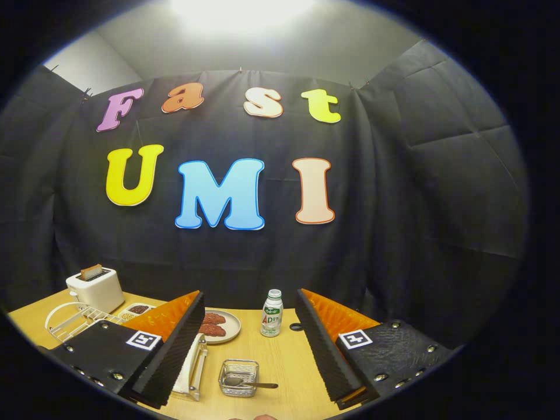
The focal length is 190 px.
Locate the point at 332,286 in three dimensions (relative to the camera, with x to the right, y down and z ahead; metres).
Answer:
(0.236, 0.373, 0.745)

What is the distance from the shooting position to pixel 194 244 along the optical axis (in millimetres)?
658

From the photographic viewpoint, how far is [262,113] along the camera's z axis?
75.6 centimetres

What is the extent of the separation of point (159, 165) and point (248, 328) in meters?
0.79

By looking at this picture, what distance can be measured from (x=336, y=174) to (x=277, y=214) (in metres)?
0.32

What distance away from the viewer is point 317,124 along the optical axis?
0.79m

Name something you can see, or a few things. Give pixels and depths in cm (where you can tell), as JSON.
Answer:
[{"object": "wooden table", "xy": [282, 361]}, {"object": "toaster", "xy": [95, 289]}, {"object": "small wire basket", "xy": [239, 378]}, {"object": "white plate", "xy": [182, 374]}, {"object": "small bottle", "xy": [272, 314], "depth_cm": 44.7}, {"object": "white wire rack", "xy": [75, 321]}]

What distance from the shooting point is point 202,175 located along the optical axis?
2.237 ft

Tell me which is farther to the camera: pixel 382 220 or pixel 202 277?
pixel 382 220

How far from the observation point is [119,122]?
2.006 feet

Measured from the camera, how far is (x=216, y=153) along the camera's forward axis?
2.294 feet

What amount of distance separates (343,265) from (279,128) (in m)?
0.73

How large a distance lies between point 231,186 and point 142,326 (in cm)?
66.4

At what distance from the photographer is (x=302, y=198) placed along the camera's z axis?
742 millimetres

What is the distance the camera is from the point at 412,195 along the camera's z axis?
635mm

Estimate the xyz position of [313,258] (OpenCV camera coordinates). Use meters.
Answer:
(0.138, 0.219, 0.733)

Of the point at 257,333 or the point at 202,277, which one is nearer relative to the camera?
the point at 257,333
